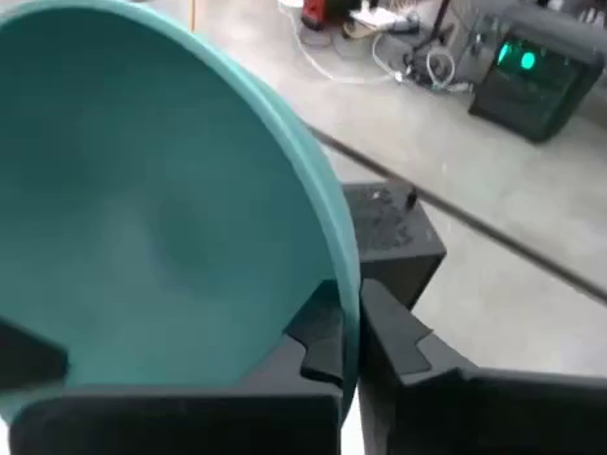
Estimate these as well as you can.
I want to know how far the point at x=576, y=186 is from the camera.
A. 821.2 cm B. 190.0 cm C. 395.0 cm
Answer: B. 190.0 cm
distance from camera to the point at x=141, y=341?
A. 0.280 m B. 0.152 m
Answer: B. 0.152 m
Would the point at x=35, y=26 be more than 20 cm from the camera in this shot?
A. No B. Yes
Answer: A. No
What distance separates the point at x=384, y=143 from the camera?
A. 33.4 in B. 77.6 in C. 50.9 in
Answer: B. 77.6 in
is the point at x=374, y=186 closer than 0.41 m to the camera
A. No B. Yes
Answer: A. No
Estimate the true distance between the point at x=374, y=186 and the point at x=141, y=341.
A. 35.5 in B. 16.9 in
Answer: A. 35.5 in
